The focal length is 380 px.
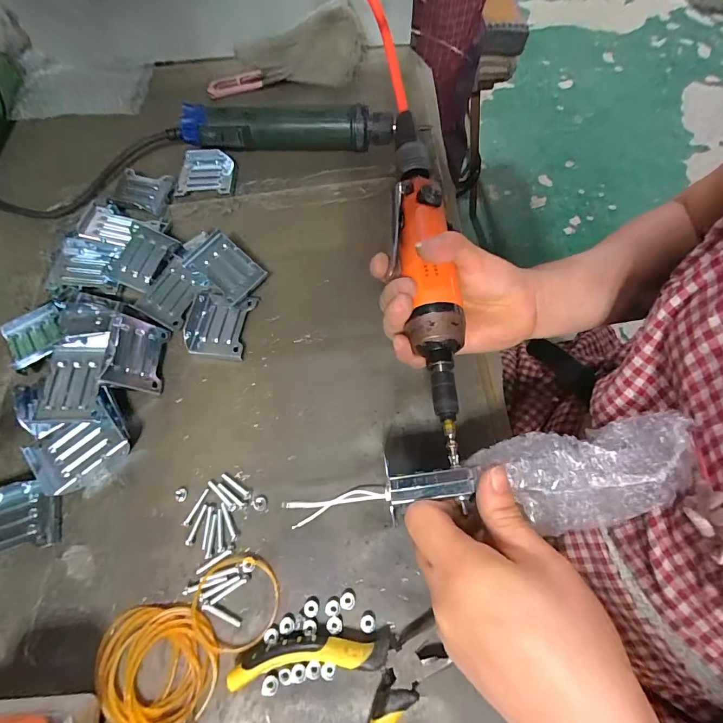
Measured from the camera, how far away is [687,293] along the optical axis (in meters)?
0.22

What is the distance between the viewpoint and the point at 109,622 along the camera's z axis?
24.8 centimetres

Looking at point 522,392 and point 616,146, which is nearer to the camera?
point 522,392

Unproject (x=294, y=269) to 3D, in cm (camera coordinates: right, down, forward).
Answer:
(-6.2, -8.6, 35.8)

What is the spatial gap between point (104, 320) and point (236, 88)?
33.6 cm

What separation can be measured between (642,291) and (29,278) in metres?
0.55

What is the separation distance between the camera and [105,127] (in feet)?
1.45

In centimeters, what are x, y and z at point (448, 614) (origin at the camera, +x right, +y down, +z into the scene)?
(3.9, 11.4, 17.4)

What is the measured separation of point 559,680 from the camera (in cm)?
14.4

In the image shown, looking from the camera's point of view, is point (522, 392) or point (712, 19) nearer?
point (522, 392)

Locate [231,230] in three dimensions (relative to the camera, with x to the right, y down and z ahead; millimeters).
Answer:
(-130, -131, 384)

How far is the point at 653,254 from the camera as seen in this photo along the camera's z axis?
31.2 centimetres

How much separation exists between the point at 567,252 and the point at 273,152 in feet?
3.84

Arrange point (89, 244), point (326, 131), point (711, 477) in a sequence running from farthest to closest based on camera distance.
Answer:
point (326, 131)
point (89, 244)
point (711, 477)

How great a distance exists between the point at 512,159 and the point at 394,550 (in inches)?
61.94

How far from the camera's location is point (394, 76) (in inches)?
15.30

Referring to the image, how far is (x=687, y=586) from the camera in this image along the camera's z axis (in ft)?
0.74

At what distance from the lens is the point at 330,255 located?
35.9cm

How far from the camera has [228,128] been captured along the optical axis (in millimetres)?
398

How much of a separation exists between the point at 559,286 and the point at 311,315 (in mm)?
198

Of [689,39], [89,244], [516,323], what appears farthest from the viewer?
[689,39]

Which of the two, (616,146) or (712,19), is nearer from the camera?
(616,146)

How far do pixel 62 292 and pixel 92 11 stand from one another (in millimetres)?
375
